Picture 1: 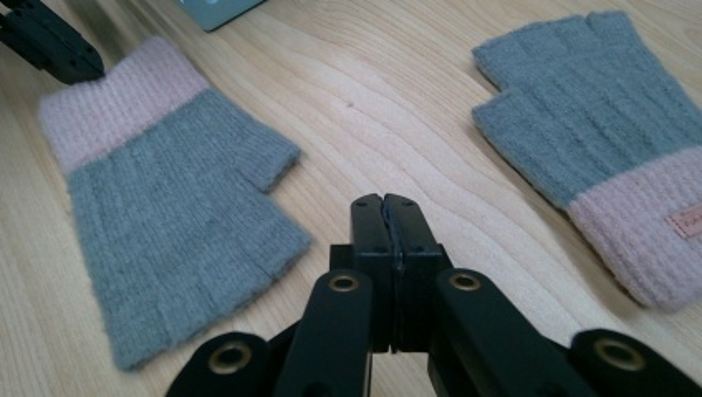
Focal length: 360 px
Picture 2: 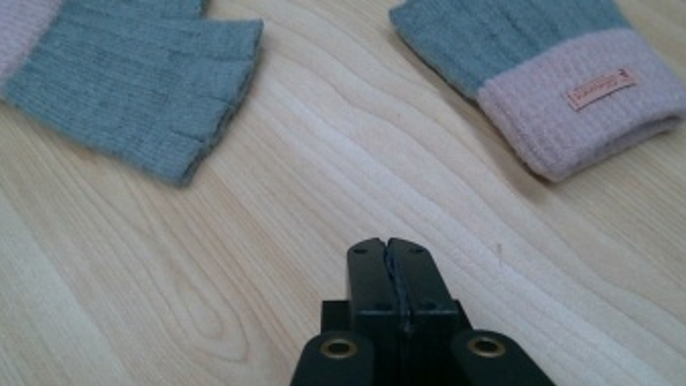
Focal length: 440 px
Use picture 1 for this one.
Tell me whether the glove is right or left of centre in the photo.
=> left
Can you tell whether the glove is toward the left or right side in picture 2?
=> right
